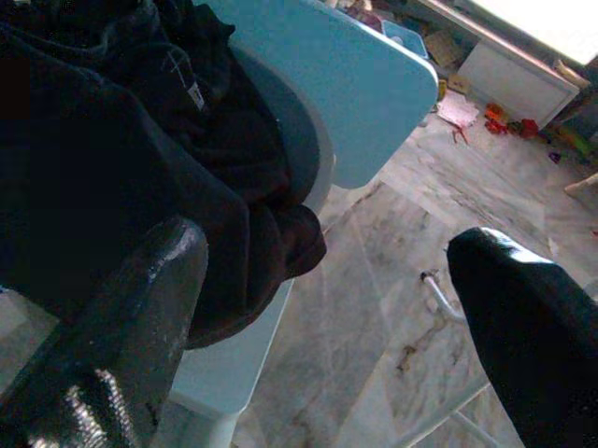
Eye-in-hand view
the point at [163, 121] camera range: 0.205 metres.
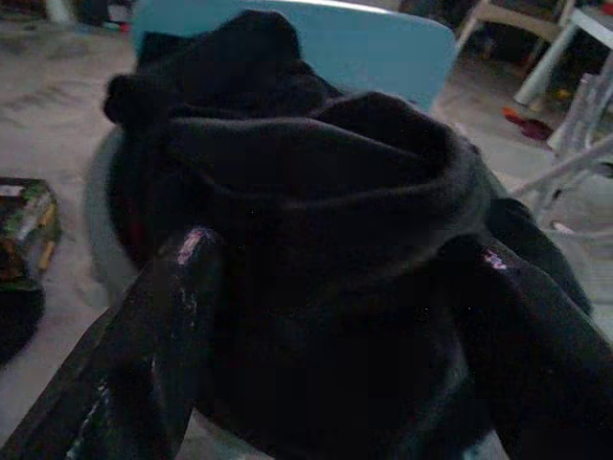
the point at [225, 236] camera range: 0.107 metres.
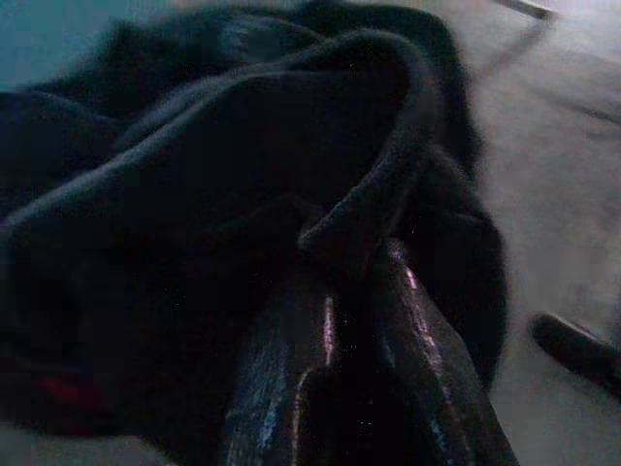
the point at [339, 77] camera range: 0.091 metres.
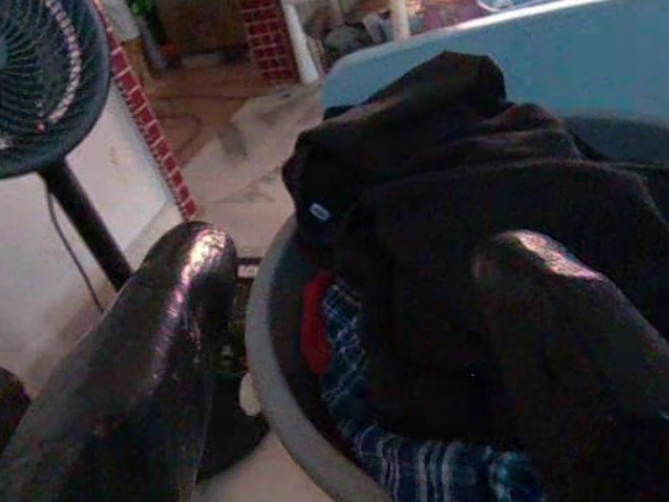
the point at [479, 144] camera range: 0.268 metres.
